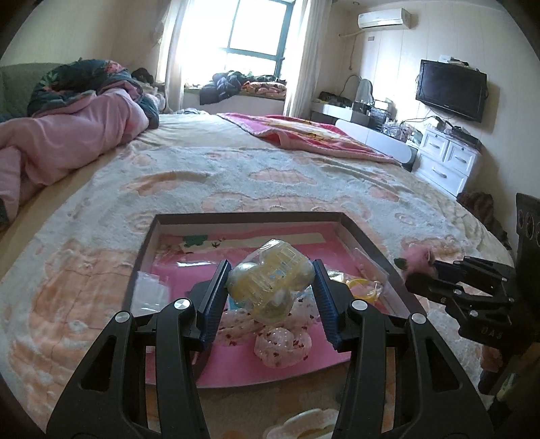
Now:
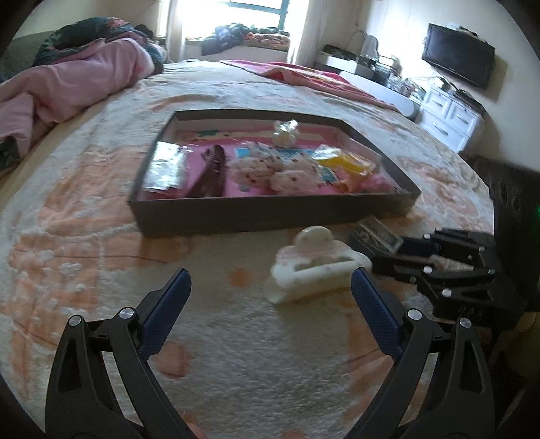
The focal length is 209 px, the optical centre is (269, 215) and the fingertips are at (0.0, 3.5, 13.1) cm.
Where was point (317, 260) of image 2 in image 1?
[304, 433]
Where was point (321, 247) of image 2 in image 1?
[309, 422]
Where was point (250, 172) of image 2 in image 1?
[232, 332]
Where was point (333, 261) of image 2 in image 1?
[321, 431]
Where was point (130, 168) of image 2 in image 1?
[114, 289]
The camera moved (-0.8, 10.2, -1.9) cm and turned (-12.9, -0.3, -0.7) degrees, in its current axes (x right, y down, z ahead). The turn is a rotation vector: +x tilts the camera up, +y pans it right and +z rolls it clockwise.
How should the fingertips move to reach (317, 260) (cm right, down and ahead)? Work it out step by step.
In image 1: (304, 433)
Lens distortion: too large to triangulate
Depth by eye ≈ 13.0 cm
Right of the camera ≈ 3.2 cm
Down from the camera ≈ 3.0 cm
Offset = (right, down, depth) − fingertips = (3.2, 3.0, 13.0) − (0.0, 3.5, 13.1) = (3.2, -0.5, -0.1) cm
Would the fingertips close on that exact spot? maybe
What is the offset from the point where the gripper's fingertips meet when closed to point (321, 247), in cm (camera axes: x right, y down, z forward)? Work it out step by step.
In image 1: (309, 422)
Lens distortion: too large to triangulate
Depth by eye ≈ 13.7 cm
Right of the camera = (x − centre x) × depth / focal length = (321 − 269) × 13.7 / 209 = 3.4 cm
Down from the camera = (y − centre y) × depth / focal length = (247 − 215) × 13.7 / 209 = 2.1 cm
Offset = (right, down, depth) − fingertips = (3.4, 2.1, 13.7) − (0.0, 3.5, 13.1) = (3.4, -1.4, 0.6) cm
Would the fingertips close on that exact spot? maybe
